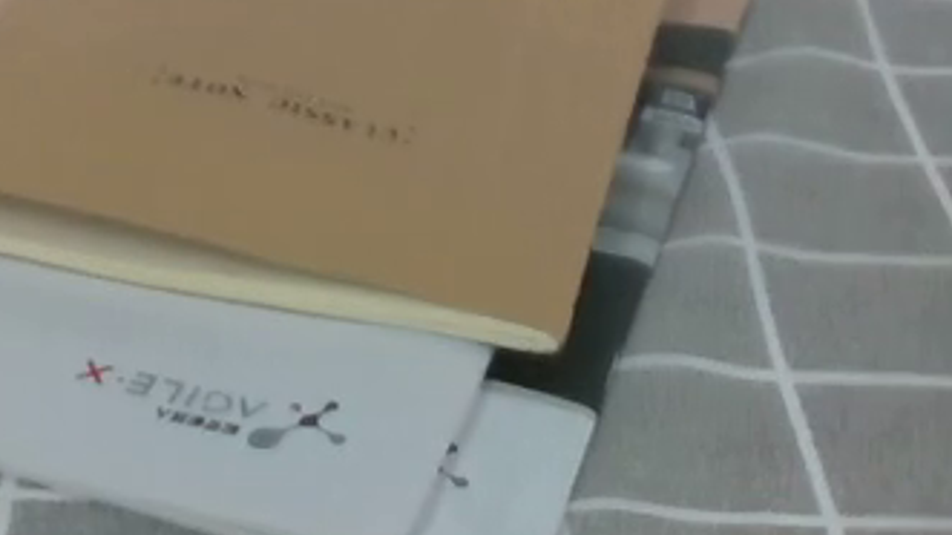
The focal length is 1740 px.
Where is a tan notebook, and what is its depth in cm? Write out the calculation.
Position in the image: (323, 76)
Endpoints: (6, 4), (629, 114)
Size in the image = √((629 − 6)² + (114 − 4)²) = 633 px
Actual size ≈ 14.5 cm
Distance from the camera = focal length × actual size ÷ size in the image = 1740 × 14.5 ÷ 633 = 39.9 cm
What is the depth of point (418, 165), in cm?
36.2
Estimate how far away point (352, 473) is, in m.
0.306
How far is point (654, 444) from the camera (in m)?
0.321
